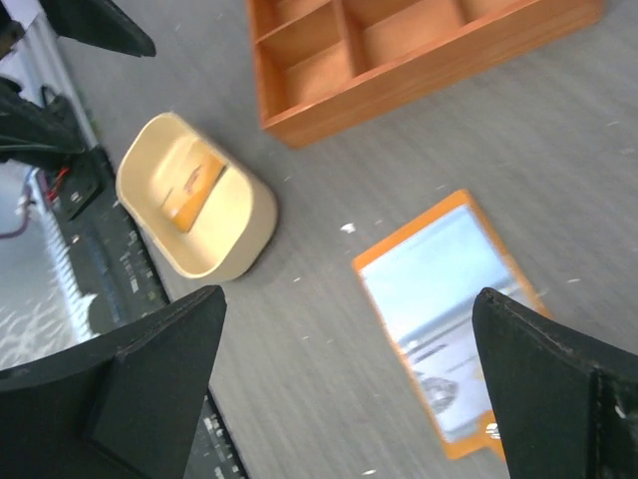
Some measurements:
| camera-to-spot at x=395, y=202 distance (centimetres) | 33.9 |
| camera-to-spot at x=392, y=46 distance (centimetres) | 36.8 |
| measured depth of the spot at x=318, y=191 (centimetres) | 38.0 |
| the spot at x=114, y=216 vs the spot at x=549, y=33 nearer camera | spot at x=549, y=33 |
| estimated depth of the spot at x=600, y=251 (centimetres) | 25.7 |
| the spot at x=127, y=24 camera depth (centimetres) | 30.0 |
